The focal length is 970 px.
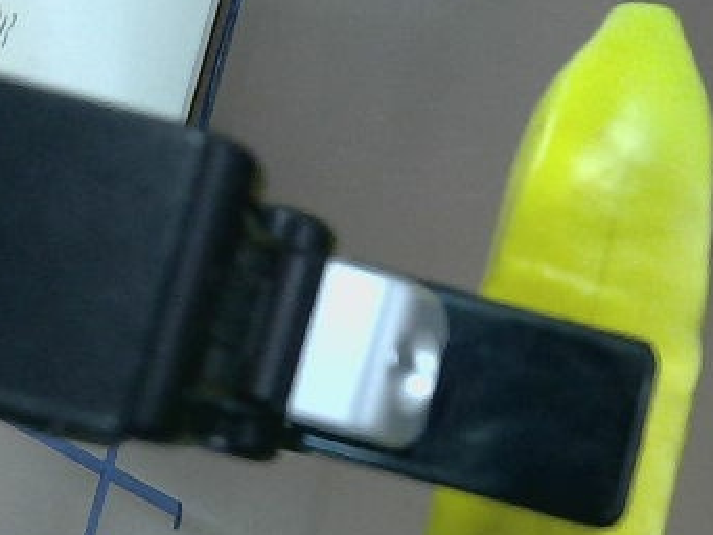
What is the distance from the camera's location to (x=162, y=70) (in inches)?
26.35

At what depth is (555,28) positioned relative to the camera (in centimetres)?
49.7

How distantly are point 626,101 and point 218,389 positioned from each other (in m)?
0.072

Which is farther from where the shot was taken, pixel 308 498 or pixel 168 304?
pixel 308 498

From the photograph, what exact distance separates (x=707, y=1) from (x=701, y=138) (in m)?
0.346

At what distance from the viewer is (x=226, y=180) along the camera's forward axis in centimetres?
10.6

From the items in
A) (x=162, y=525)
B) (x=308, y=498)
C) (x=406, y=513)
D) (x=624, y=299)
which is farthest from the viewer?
(x=162, y=525)

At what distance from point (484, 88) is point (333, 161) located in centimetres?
10.3

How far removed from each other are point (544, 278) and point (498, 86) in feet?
1.282

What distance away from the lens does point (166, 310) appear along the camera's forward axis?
0.343ft

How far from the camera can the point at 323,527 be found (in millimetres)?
530

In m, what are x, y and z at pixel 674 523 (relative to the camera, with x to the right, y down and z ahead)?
(0.141, 0.113, 0.419)

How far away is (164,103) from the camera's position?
26.08 inches

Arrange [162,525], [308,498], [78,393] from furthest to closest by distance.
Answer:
1. [162,525]
2. [308,498]
3. [78,393]

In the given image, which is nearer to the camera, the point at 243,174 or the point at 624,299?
the point at 243,174

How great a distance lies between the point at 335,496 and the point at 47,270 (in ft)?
1.456

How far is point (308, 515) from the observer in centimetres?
53.8

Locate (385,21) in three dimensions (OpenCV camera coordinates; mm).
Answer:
(17, -141, 564)

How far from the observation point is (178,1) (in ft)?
2.195

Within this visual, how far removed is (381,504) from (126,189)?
43.0cm

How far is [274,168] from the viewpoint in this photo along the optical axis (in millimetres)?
596

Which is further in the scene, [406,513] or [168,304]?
[406,513]

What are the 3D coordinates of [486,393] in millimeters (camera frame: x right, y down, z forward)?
(16, 16, 118)
